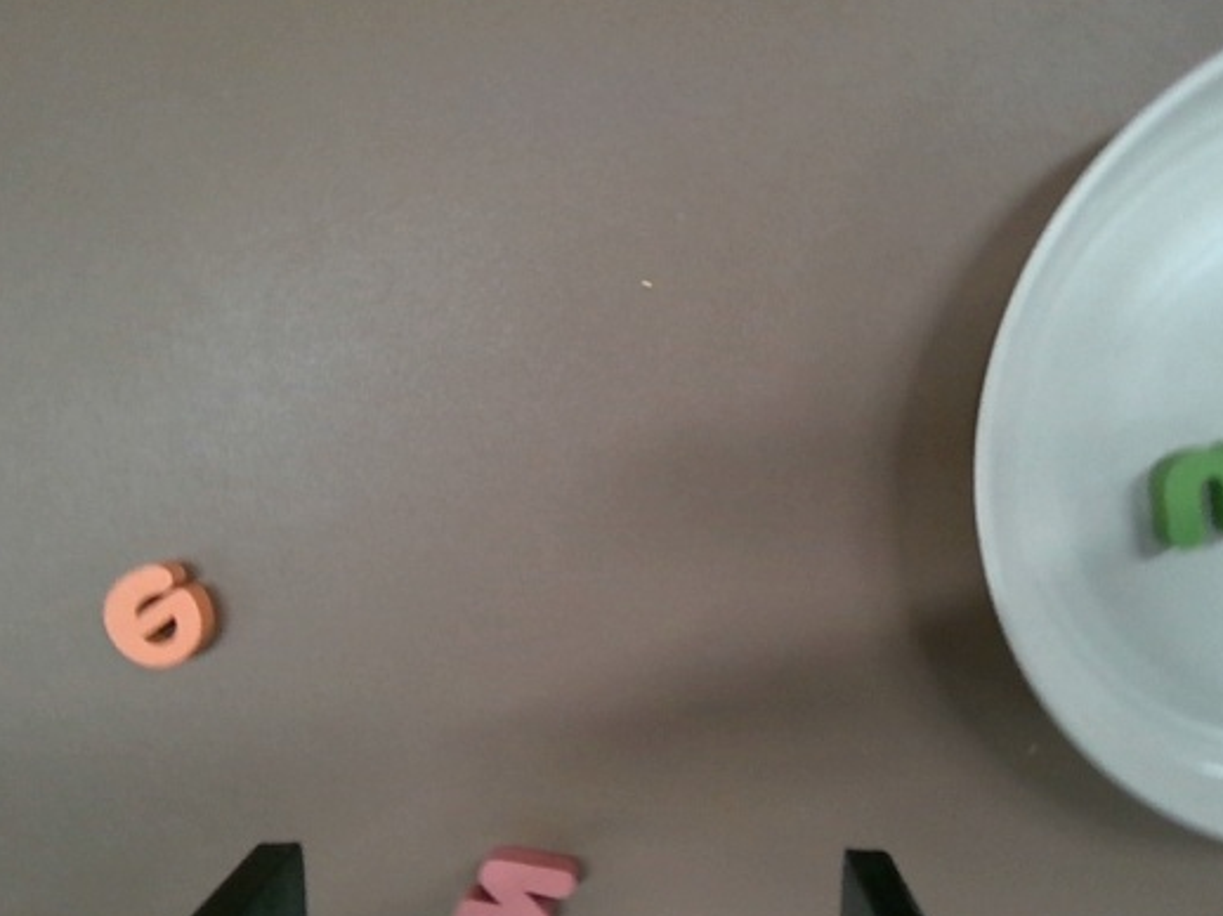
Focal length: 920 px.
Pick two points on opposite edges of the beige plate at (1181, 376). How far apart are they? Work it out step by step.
Physical size ≈ 17.1 cm
Edge pixels: (1181, 81), (1181, 822)
Size in pixels = 822 - 81 = 741 px
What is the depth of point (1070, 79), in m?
0.219
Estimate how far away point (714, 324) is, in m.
0.229
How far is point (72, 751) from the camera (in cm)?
25.0
